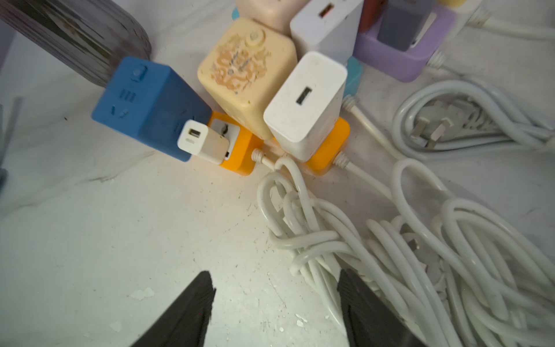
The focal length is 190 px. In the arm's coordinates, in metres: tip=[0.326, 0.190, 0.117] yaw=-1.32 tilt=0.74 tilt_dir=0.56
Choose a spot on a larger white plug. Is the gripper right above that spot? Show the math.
Larger white plug: pixel (306, 102)
Going straight down, the gripper lands at: (295, 259)
Offset right in the picture ≈ 0.017 m
Offset up in the picture ≈ 0.094 m
Picture right, in the arm's axes = (cos(yaw), sin(yaw)) = (cos(-1.32), sin(-1.32)) = (0.248, -0.969)
Picture up, in the arm's axes = (-sin(yaw), cos(yaw)) = (0.969, 0.248)
Move = offset right * picture right + offset up * picture up = 0.017 * (0.248, -0.969) + 0.094 * (0.969, 0.248) = (0.095, 0.007) m
New position = tip + move = (0.326, 0.190) + (0.095, 0.007) = (0.421, 0.197) m
Length of the move = sqrt(0.095^2 + 0.007^2) = 0.095 m
Lined up (within 0.02 m)? 0.095 >= 0.02, so no
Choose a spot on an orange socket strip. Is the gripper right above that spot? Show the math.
Orange socket strip: pixel (240, 150)
Going straight down, the gripper lands at: (295, 259)
Offset right in the picture ≈ -0.053 m
Offset up in the picture ≈ 0.089 m
Picture right, in the arm's axes = (cos(yaw), sin(yaw)) = (cos(-1.32), sin(-1.32)) = (0.248, -0.969)
Picture up, in the arm's axes = (-sin(yaw), cos(yaw)) = (0.969, 0.248)
Move = offset right * picture right + offset up * picture up = -0.053 * (0.248, -0.969) + 0.089 * (0.969, 0.248) = (0.073, 0.073) m
New position = tip + move = (0.326, 0.190) + (0.073, 0.073) = (0.399, 0.263) m
Length of the move = sqrt(0.073^2 + 0.073^2) = 0.103 m
Lined up (within 0.02 m)? 0.103 >= 0.02, so no
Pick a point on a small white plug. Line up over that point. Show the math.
Small white plug: pixel (204, 141)
Going straight down, the gripper lands at: (295, 259)
Offset right in the picture ≈ -0.068 m
Offset up in the picture ≈ 0.086 m
Picture right, in the arm's axes = (cos(yaw), sin(yaw)) = (cos(-1.32), sin(-1.32)) = (0.248, -0.969)
Picture up, in the arm's axes = (-sin(yaw), cos(yaw)) = (0.969, 0.248)
Move = offset right * picture right + offset up * picture up = -0.068 * (0.248, -0.969) + 0.086 * (0.969, 0.248) = (0.066, 0.087) m
New position = tip + move = (0.326, 0.190) + (0.066, 0.087) = (0.392, 0.277) m
Length of the move = sqrt(0.066^2 + 0.087^2) = 0.109 m
Already lined up (within 0.02 m)? 0.109 >= 0.02, so no
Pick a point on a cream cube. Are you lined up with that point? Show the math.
Cream cube: pixel (246, 68)
Going straight down, the gripper lands at: (295, 259)
Offset right in the picture ≈ -0.022 m
Offset up in the picture ≈ 0.120 m
Picture right, in the arm's axes = (cos(yaw), sin(yaw)) = (cos(-1.32), sin(-1.32)) = (0.248, -0.969)
Picture up, in the arm's axes = (-sin(yaw), cos(yaw)) = (0.969, 0.248)
Move = offset right * picture right + offset up * picture up = -0.022 * (0.248, -0.969) + 0.120 * (0.969, 0.248) = (0.111, 0.051) m
New position = tip + move = (0.326, 0.190) + (0.111, 0.051) = (0.437, 0.241) m
Length of the move = sqrt(0.111^2 + 0.051^2) = 0.122 m
Lined up (within 0.02 m)? 0.122 >= 0.02, so no
